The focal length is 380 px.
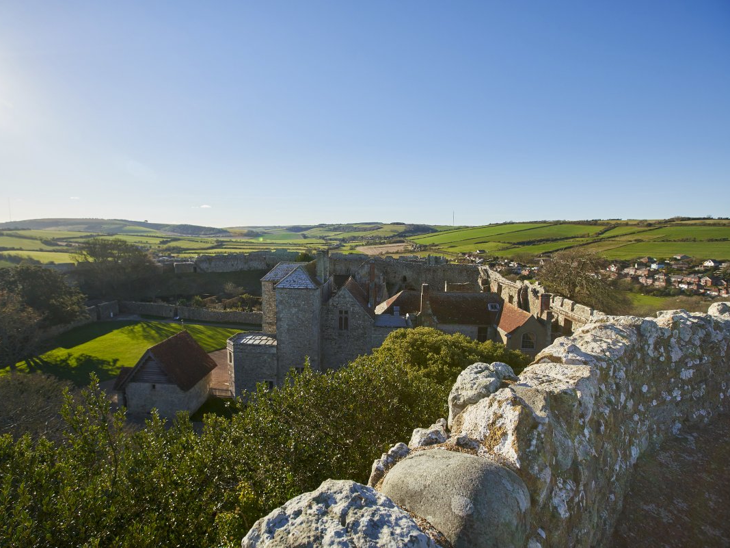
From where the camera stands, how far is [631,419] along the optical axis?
6.62m

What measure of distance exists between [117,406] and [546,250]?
75.7m

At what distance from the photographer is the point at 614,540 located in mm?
5360

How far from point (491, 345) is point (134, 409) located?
73.0 ft

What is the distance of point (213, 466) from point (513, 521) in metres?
6.53

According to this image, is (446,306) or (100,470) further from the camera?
(446,306)

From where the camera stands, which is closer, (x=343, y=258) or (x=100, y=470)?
(x=100, y=470)

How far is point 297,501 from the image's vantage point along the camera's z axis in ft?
12.4

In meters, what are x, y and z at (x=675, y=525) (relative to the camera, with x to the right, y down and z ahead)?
(4.25, 3.46, 5.49)

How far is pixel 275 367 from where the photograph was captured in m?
23.5

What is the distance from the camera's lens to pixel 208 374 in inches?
1080

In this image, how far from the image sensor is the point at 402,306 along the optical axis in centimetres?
2991

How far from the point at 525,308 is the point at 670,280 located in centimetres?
2231

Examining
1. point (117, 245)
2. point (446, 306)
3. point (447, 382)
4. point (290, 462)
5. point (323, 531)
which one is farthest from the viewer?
point (117, 245)

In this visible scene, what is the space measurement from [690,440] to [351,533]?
7.36 metres

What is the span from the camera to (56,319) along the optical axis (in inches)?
1696

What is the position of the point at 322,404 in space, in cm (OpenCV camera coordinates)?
(-121, 364, 1062)

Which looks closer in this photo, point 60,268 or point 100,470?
point 100,470

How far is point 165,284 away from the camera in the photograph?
69.4 meters

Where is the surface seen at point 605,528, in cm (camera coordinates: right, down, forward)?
(321, 341, 531)

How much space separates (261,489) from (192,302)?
187 feet

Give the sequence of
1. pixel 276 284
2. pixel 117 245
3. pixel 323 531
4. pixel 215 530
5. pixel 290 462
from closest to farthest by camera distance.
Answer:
pixel 323 531 < pixel 215 530 < pixel 290 462 < pixel 276 284 < pixel 117 245

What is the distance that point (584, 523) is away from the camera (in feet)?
15.5
